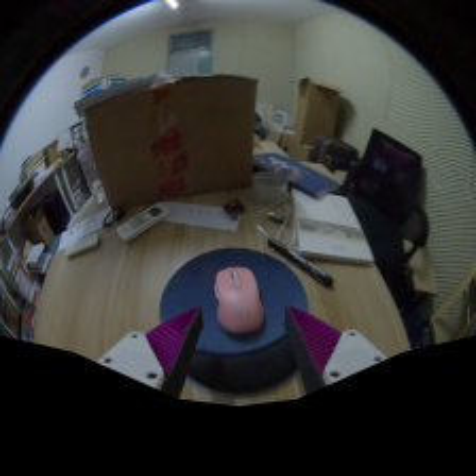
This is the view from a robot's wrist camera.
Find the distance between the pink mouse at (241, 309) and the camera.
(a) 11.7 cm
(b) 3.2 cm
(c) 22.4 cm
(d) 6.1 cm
(c) 22.4 cm
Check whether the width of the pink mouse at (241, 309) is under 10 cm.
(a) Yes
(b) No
(a) Yes
